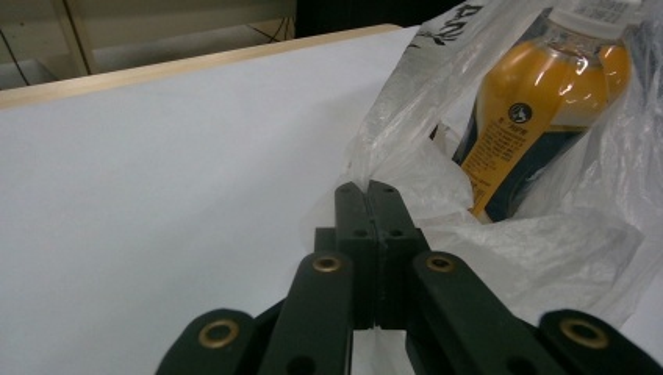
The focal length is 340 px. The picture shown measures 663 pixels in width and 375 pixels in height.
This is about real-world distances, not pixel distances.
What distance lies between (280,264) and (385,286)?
147mm

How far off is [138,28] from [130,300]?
150.8cm

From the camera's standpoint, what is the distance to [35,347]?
0.16m

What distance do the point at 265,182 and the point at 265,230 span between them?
48 millimetres

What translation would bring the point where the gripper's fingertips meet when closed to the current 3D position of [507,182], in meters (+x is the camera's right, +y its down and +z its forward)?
(0.090, -0.011, 0.078)

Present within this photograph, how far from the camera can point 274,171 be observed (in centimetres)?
27.8

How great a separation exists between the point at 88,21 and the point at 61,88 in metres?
1.15

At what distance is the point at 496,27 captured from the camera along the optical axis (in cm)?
14.8

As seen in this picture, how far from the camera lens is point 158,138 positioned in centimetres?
28.1

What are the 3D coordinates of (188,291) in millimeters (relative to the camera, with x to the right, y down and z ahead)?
(-82, 59, 193)

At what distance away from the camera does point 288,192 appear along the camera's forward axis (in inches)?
10.33

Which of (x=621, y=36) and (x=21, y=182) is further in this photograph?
(x=21, y=182)

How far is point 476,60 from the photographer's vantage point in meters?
0.15

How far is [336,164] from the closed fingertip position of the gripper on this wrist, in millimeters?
187

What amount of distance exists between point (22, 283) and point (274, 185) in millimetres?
157

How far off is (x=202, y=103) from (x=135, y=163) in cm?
9.9

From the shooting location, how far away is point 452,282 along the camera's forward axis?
0.07 metres

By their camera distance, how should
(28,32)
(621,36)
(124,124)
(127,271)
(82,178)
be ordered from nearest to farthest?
(621,36)
(127,271)
(82,178)
(124,124)
(28,32)

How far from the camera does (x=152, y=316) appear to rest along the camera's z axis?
0.18 m

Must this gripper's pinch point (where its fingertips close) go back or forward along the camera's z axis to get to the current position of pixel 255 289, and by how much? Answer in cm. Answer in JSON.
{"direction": "forward", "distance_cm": 8.8}

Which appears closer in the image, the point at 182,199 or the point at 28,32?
the point at 182,199

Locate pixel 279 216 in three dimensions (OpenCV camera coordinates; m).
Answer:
(-0.038, 0.020, 0.244)

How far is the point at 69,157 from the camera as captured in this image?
0.819 feet

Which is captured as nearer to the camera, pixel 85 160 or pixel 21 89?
pixel 85 160

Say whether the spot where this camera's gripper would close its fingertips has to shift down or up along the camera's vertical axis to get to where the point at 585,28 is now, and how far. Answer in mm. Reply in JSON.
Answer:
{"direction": "up", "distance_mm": 77}

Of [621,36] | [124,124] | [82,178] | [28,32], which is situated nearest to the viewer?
[621,36]

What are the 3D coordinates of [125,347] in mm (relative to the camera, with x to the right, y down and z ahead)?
(-102, 79, 167)
